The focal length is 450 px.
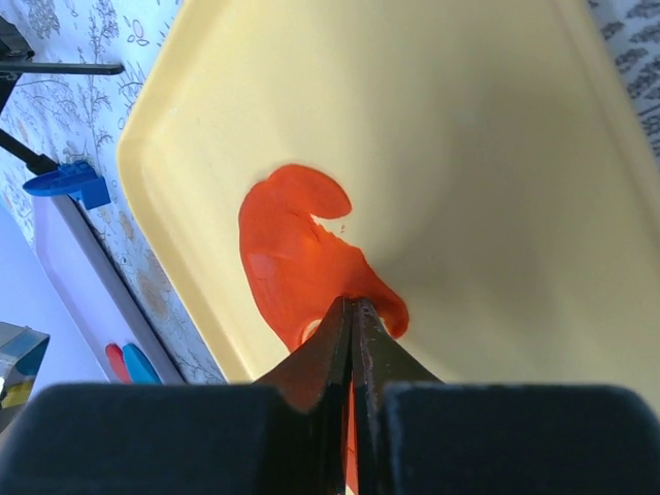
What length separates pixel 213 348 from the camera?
9.12 inches

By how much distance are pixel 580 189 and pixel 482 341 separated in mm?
53

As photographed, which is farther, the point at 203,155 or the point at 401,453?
the point at 203,155

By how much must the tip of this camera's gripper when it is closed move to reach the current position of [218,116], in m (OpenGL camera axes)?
(-0.047, 0.066, -0.012)

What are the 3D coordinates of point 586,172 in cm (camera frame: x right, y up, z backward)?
(5.2, 1.5, -8.7)

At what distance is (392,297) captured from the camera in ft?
0.46

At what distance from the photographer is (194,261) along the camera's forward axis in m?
0.22

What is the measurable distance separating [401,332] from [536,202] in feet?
0.21

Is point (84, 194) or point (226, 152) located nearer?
point (226, 152)

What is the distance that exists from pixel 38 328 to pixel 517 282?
763mm

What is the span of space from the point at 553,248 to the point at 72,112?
29.4 centimetres

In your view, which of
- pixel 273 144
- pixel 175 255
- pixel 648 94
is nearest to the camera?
pixel 648 94

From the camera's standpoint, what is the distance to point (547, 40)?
0.269 ft

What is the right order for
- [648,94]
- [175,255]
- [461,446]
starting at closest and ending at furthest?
[461,446] → [648,94] → [175,255]

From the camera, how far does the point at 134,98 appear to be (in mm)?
218

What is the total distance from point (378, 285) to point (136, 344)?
13.02 inches

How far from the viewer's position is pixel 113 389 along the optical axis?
0.116ft

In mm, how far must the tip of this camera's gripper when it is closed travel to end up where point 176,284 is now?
112

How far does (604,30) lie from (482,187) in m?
0.04

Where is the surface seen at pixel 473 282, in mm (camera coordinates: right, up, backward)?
(39, -9, -117)

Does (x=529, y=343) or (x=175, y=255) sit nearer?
(x=529, y=343)

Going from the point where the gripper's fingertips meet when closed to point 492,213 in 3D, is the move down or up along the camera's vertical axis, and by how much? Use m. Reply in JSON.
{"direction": "up", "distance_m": 0.028}

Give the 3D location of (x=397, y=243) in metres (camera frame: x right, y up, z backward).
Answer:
(0.020, 0.001, -0.130)

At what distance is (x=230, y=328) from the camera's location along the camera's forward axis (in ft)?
0.75

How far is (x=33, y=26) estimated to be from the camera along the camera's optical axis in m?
0.27

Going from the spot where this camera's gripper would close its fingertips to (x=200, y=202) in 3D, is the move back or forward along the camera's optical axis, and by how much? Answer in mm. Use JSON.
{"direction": "forward", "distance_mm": 47}

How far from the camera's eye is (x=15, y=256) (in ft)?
2.25
